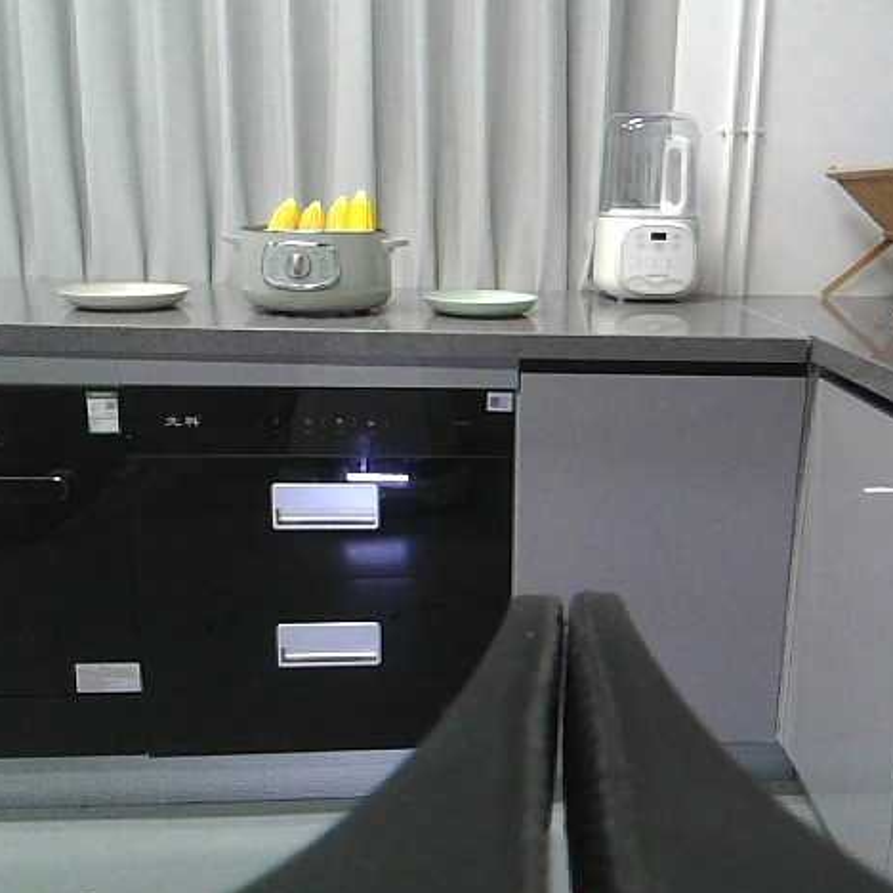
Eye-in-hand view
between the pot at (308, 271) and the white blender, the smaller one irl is the pot.
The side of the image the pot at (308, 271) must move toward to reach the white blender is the right.
